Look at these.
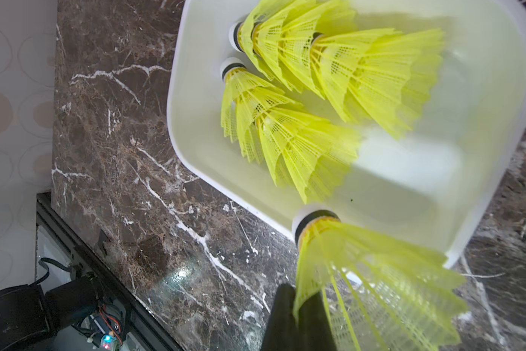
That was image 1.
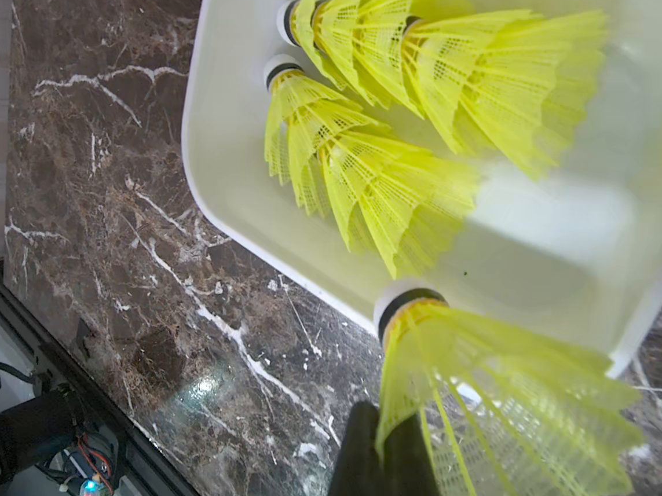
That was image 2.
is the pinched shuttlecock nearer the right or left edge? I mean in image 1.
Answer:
Right
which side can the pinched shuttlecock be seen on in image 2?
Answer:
Right
